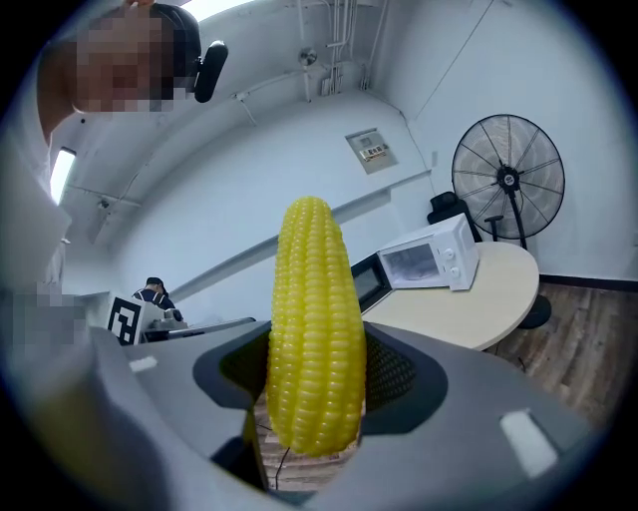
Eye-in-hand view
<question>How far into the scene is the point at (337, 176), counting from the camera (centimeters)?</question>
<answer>I'd estimate 148.4 cm.</answer>
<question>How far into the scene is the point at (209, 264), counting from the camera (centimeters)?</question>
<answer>I'd estimate 148.8 cm.</answer>
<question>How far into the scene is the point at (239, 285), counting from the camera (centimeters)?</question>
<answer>I'd estimate 160.9 cm.</answer>
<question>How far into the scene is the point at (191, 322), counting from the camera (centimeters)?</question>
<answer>I'd estimate 159.6 cm.</answer>
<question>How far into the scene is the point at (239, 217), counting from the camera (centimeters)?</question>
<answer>I'd estimate 148.7 cm.</answer>
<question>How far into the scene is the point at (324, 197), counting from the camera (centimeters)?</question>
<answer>I'd estimate 148.4 cm.</answer>
